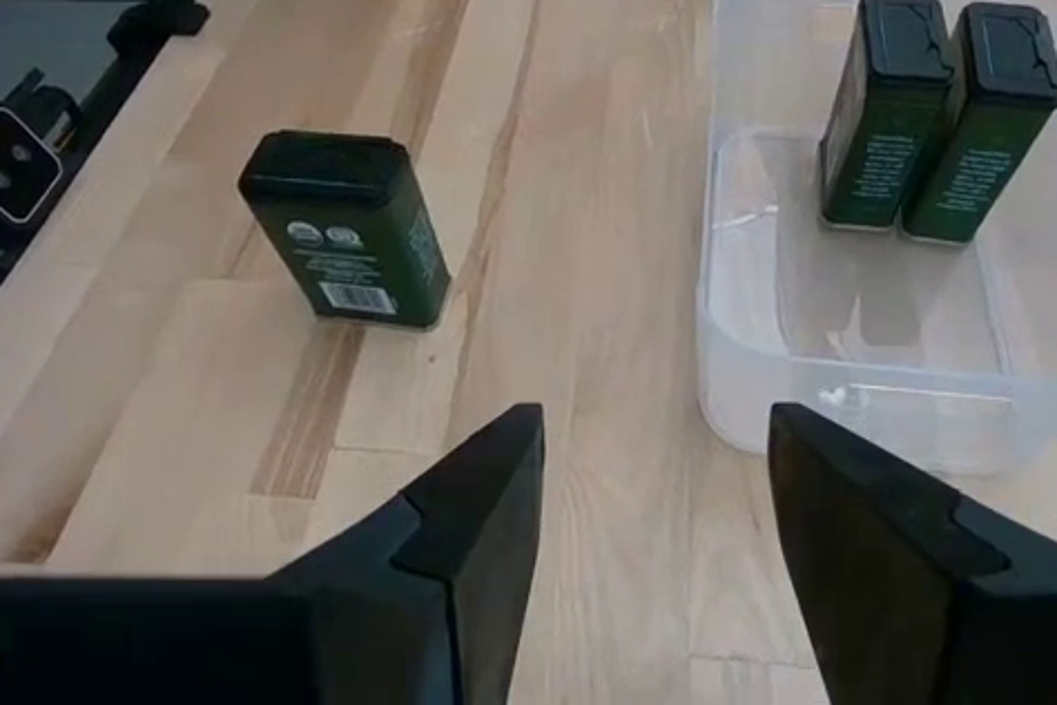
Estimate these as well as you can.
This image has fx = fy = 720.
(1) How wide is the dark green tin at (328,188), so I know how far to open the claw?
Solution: Somewhere near 5.9 cm.
